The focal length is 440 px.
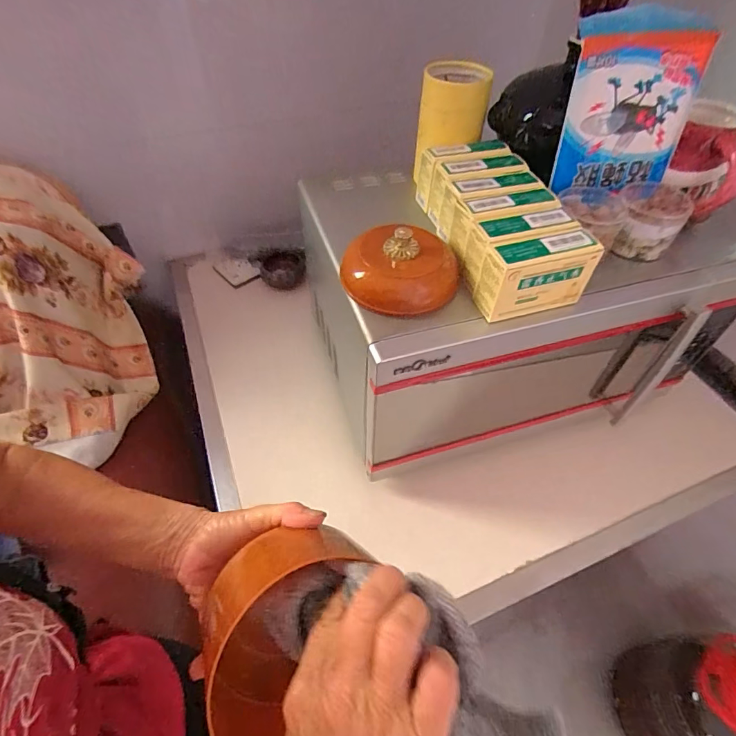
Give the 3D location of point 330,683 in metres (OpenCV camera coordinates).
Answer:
(-0.018, 0.151, 0.209)

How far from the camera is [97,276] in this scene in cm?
71.0

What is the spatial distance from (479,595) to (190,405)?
2.031 ft

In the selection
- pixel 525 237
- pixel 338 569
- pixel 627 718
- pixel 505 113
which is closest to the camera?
pixel 338 569

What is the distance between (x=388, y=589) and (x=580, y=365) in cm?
68.5

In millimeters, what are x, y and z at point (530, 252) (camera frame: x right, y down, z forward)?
(152, -108, 408)

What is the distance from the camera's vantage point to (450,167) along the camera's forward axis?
1.665 feet

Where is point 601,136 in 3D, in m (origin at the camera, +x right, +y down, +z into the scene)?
(0.258, -0.256, 0.484)

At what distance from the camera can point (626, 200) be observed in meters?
0.518

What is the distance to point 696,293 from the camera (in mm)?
497

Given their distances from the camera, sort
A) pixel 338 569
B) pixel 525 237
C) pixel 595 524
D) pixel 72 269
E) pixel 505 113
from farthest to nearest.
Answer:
pixel 72 269 > pixel 595 524 > pixel 505 113 > pixel 525 237 > pixel 338 569

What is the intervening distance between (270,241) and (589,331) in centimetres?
66.1

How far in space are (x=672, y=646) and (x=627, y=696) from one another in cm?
13.4

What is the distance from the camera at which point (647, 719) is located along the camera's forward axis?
0.819 meters

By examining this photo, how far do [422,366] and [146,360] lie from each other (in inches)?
21.88

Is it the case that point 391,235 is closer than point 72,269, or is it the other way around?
point 391,235

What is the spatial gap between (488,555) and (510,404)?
256 millimetres

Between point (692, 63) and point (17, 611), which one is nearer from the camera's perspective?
point (17, 611)

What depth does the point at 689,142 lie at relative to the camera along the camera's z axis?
51.5 cm

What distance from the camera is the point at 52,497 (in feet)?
1.125

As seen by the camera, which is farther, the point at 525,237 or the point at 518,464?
the point at 518,464

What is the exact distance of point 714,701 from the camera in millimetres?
687

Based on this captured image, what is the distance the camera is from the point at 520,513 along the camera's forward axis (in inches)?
23.93
